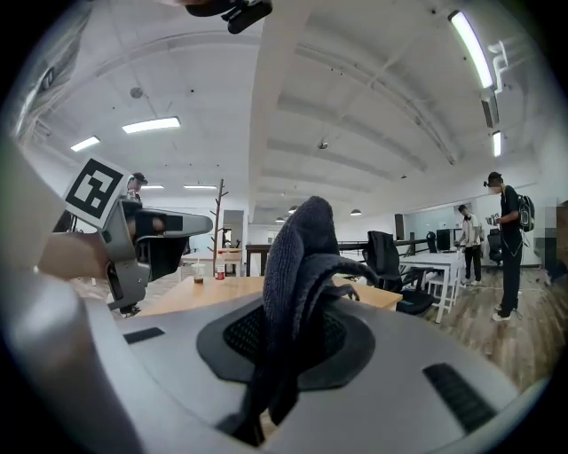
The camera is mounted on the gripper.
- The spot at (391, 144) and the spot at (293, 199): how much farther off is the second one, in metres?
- 3.99 metres.
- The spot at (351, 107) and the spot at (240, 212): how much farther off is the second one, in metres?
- 3.63 metres.
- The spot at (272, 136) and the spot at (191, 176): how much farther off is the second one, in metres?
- 1.34 metres.
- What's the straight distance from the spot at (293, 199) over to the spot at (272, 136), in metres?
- 3.92 metres.
